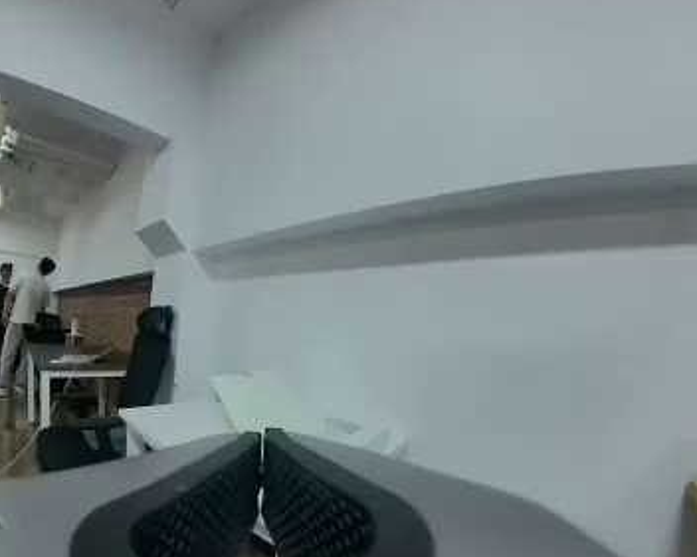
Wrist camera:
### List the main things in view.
gripper fingers, white table, dark-topped desk, office chair, people, white walls

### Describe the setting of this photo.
It is an indoor, office-like room with plain white walls.

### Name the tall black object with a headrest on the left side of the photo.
It is a black office chair.

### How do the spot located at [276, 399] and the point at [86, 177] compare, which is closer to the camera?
In this photo, of the spot located at [276, 399] and the point at [86, 177], the one closer to the camera is the spot located at [276, 399].

